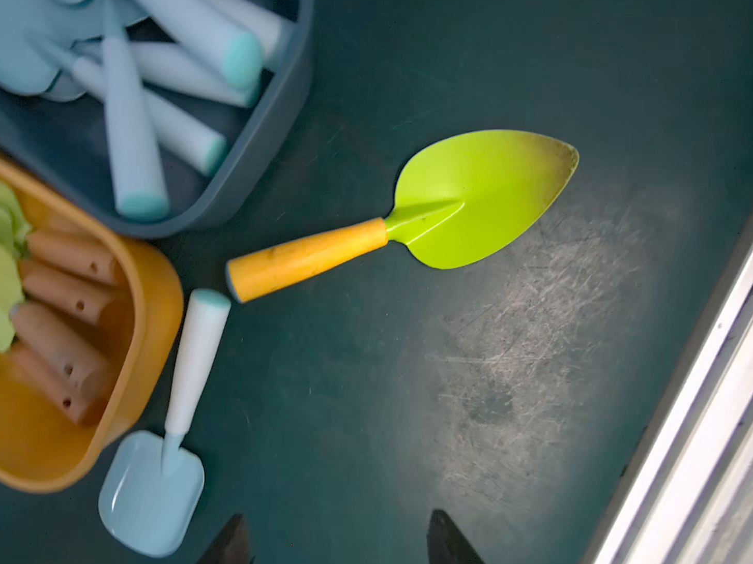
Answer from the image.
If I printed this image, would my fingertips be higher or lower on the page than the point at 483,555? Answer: In the image, the fingertips appear higher than the point at 483,555.
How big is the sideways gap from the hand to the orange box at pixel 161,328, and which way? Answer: Approximately 10.7 cm left.
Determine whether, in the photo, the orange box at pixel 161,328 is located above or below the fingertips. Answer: In the photo, the orange box at pixel 161,328 is above the fingertips.
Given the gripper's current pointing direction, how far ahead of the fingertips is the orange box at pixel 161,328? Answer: Close to 12.2 cm.
